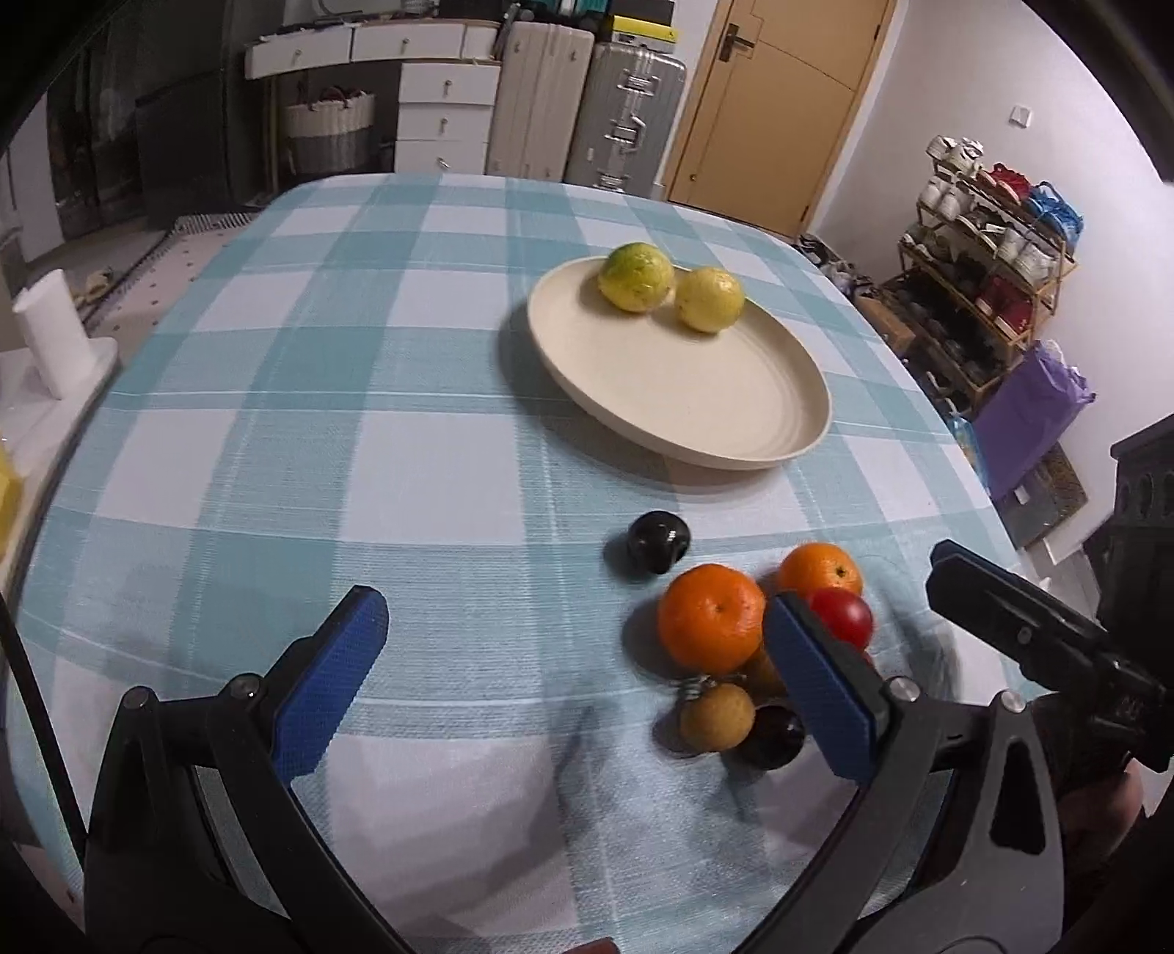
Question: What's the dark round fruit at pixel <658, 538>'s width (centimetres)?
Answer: 2.8

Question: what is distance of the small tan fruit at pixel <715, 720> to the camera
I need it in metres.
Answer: 0.140

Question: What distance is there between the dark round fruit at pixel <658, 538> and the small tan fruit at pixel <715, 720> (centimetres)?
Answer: 8.0

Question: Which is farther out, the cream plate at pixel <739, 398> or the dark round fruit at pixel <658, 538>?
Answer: cream plate

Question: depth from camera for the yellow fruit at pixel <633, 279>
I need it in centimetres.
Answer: 29.8

